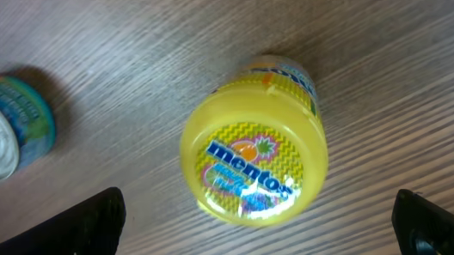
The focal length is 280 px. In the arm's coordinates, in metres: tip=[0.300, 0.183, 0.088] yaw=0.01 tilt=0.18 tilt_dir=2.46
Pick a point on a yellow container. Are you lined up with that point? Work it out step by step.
Yellow container: at (254, 152)
Spot straight below the gripper: (259, 194)
Offset right in the picture: about -0.002 m
Offset up in the picture: about 0.015 m
Picture right, in the arm's axes = (cos(yaw), sin(yaw)) = (cos(0.01), sin(0.01)) = (1.000, 0.010)
Picture up, in the arm's axes = (-sin(yaw), cos(yaw)) = (-0.010, 1.000)
Move = offset right * picture right + offset up * picture up = -0.002 * (1.000, 0.010) + 0.015 * (-0.010, 1.000) = (-0.002, 0.015) m
Goal = tip + move = (0.300, 0.183) + (-0.002, 0.015) = (0.298, 0.198) m
Length of the move = sqrt((-0.002)^2 + 0.015^2) = 0.015 m
Lined up (within 0.02 m)? 0.015 < 0.02, so yes
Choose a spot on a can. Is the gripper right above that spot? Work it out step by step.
Can: at (19, 116)
Spot straight below the gripper: (259, 194)
Offset right in the picture: about -0.178 m
Offset up in the picture: about -0.007 m (measured parallel to the ground, though from here the point appears above the landing spot)
Picture right, in the arm's axes = (cos(yaw), sin(yaw)) = (cos(0.01), sin(0.01)) = (1.000, 0.010)
Picture up, in the arm's axes = (-sin(yaw), cos(yaw)) = (-0.010, 1.000)
Move = offset right * picture right + offset up * picture up = -0.178 * (1.000, 0.010) + (-0.007) * (-0.010, 1.000) = (-0.178, -0.009) m
Goal = tip + move = (0.300, 0.183) + (-0.178, -0.009) = (0.122, 0.174) m
Length of the move = sqrt((-0.178)^2 + (-0.009)^2) = 0.178 m
Lined up (within 0.02 m)? 0.178 >= 0.02, so no
